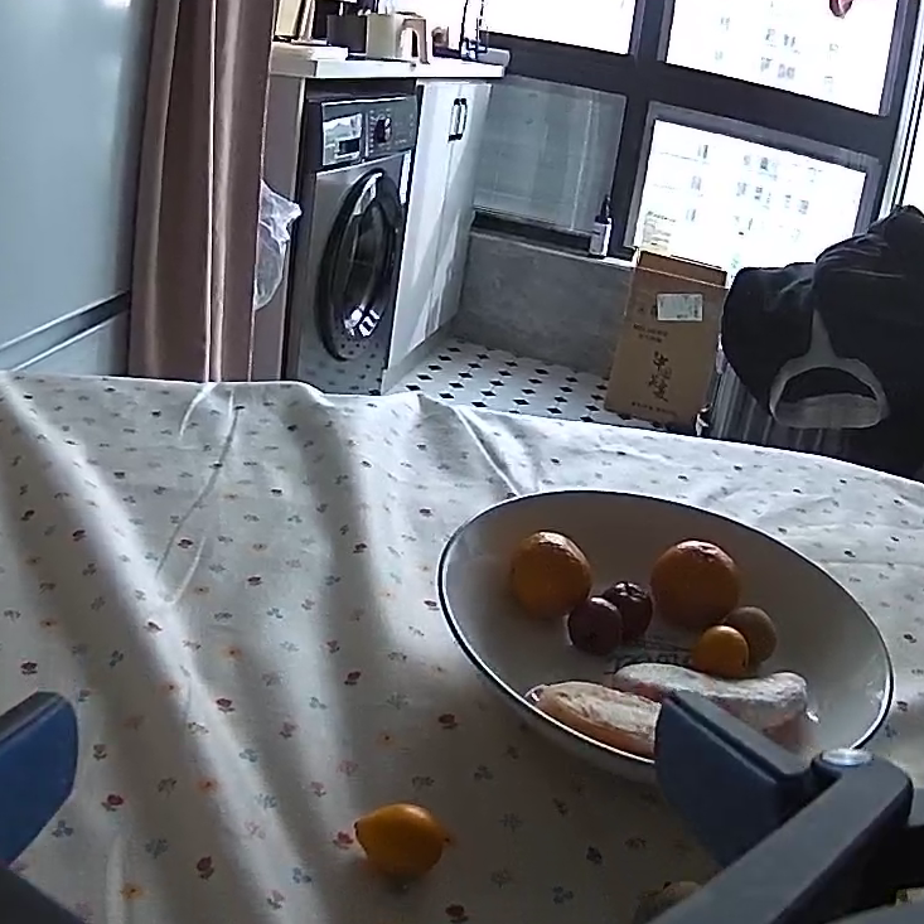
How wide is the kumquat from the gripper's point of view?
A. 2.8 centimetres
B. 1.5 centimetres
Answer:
A
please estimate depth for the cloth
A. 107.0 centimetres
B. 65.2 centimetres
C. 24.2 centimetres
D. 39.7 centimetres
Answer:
D
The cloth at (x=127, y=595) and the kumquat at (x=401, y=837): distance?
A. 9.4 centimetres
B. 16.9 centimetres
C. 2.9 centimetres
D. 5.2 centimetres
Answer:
B
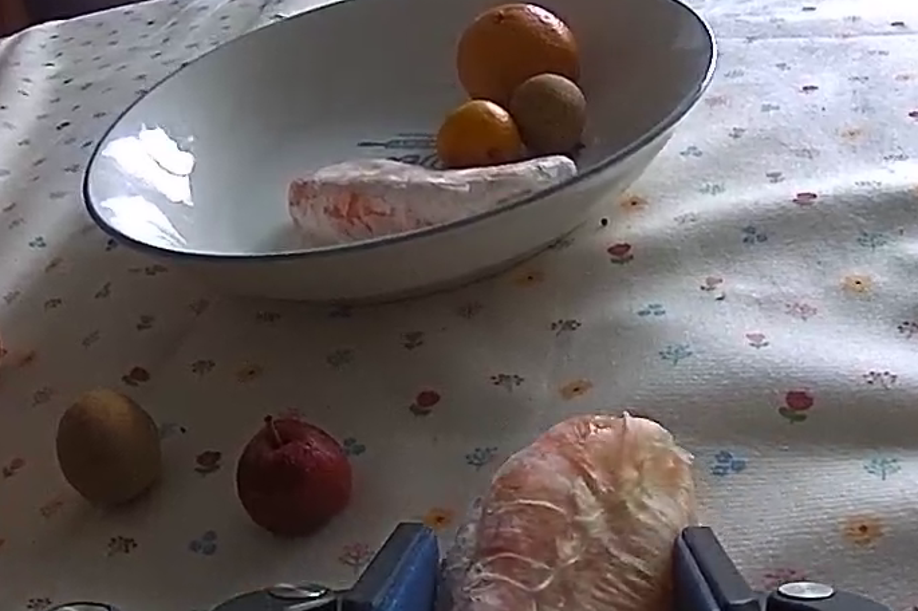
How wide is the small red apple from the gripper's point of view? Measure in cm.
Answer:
2.6 centimetres.
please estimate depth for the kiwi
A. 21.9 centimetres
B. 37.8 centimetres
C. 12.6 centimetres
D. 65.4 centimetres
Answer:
A
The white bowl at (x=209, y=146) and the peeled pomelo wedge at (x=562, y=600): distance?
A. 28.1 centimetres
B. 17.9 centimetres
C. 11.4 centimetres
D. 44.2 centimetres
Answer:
A
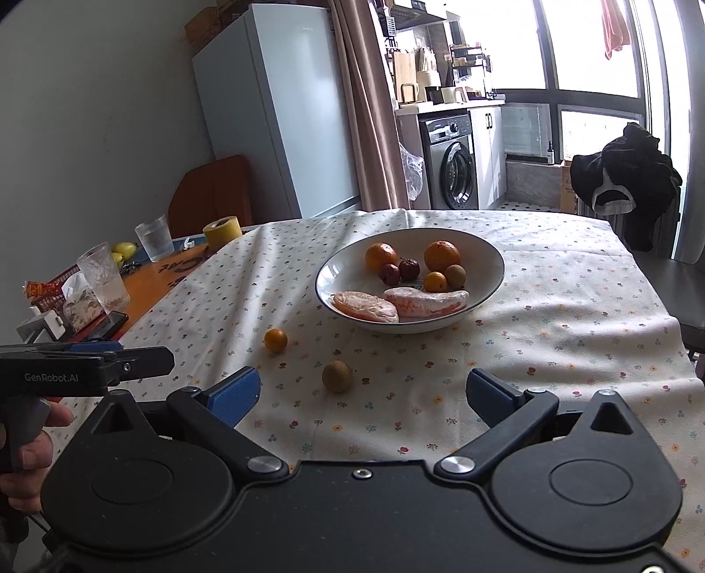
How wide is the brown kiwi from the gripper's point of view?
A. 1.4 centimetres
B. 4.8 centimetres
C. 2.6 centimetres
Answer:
C
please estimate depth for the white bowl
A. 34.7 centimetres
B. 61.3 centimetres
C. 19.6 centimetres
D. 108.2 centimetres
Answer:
A
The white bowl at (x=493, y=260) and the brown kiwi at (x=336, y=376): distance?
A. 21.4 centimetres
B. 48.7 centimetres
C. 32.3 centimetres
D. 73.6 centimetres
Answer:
A
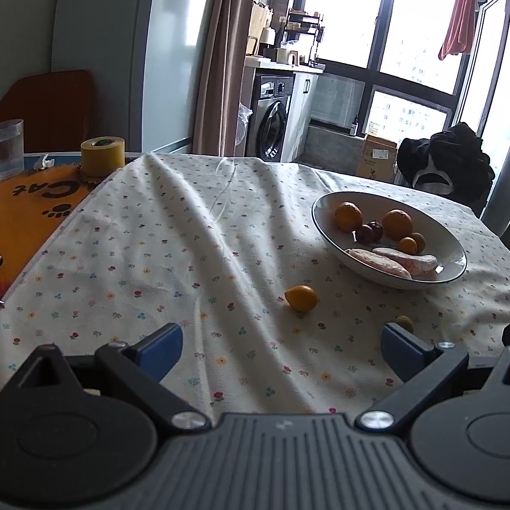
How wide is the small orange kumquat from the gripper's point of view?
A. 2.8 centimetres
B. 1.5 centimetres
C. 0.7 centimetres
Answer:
A
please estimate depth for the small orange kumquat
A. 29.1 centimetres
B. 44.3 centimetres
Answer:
A
